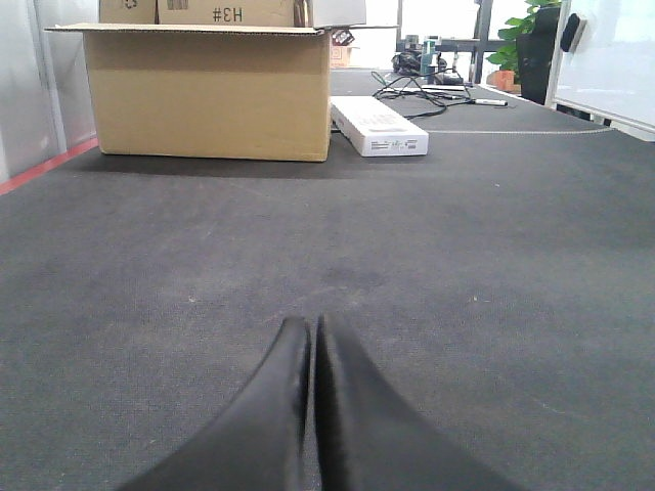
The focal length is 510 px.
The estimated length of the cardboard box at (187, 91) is 45.0 cm.
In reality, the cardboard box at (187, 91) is 25.3 cm wide.
